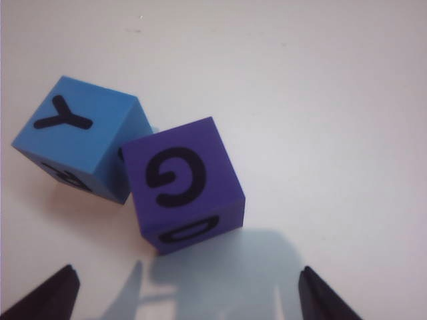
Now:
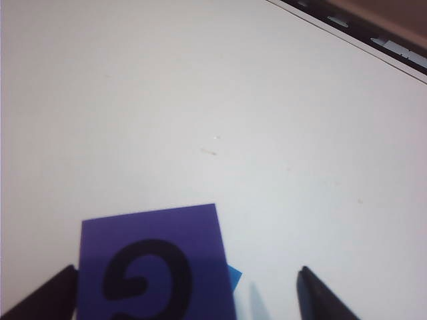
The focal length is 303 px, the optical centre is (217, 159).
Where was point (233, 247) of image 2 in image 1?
[162, 104]
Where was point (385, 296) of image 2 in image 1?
[305, 118]
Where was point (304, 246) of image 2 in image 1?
[229, 92]
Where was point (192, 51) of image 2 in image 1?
out of view
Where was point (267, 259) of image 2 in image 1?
[194, 109]
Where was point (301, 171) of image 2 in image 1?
[227, 31]
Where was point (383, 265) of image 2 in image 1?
[305, 94]
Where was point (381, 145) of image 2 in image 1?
out of view
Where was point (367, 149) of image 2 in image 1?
out of view
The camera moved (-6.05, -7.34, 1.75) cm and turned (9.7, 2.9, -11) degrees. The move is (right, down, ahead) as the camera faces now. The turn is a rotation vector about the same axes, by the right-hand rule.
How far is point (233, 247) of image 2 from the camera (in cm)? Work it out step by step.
Match in image 1: (162, 104)
Lens distortion: small
Without the rotation = (162, 104) rotated by (-9.7, -2.9, 11) degrees = (154, 145)
Shift in y = 145 - 247 = -102 px
Pixels from centre = 145 - 159 = -14 px
Depth = (focal length * move down - pixels from centre * move ahead) / shift = (303 * (-7.34) - (-14) * 1.75) / (-102) = (-2224.02 - (-24.5)) / (-102) = -2199.52 / (-102) = 21.6 cm
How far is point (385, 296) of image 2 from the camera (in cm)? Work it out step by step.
Match in image 1: (305, 118)
Lens distortion: small
Without the rotation = (305, 118) rotated by (-9.7, -2.9, 11) degrees = (290, 185)
Shift in y = 185 - 296 = -111 px
Pixels from centre = 185 - 159 = 26 px
Depth = (focal length * move down - pixels from centre * move ahead) / shift = (303 * (-7.34) - 26 * 1.75) / (-111) = (-2224.02 - 45.5) / (-111) = -2269.52 / (-111) = 20.4 cm
